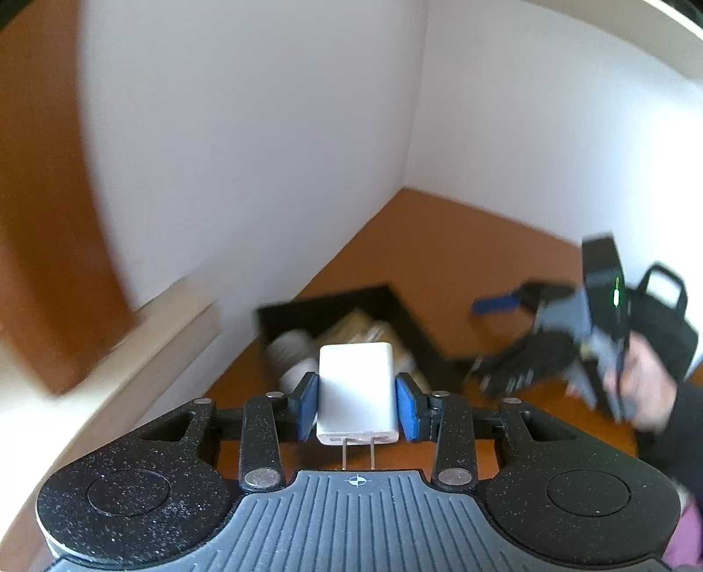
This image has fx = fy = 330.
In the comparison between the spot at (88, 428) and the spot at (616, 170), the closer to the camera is the spot at (88, 428).
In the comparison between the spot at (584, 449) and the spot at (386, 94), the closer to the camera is the spot at (584, 449).
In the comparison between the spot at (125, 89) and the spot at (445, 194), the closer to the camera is the spot at (125, 89).
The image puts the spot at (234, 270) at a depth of 23.2 cm.
